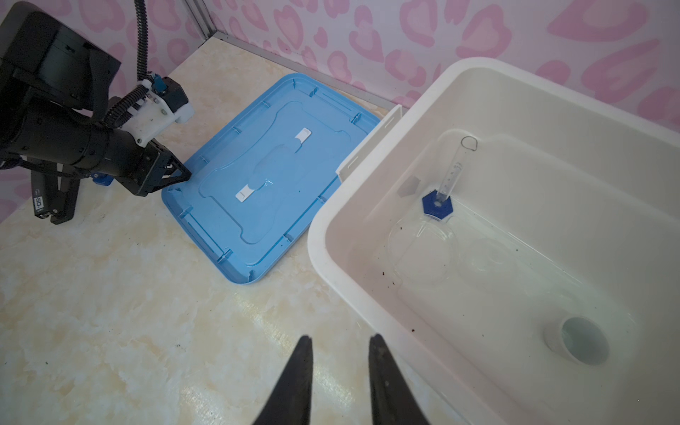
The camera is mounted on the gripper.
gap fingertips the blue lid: 33.5 centimetres.
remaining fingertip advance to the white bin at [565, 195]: 15.4 centimetres.
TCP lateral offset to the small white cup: 24.5 centimetres right.
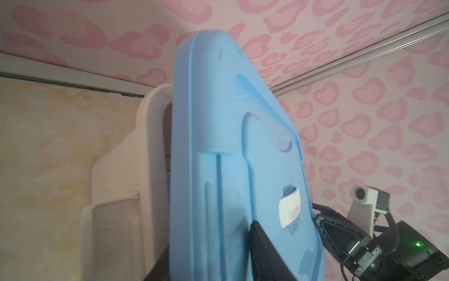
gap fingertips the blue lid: 6.7 centimetres.
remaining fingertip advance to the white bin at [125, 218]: 0.7 centimetres.
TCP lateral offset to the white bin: 5.7 centimetres left.
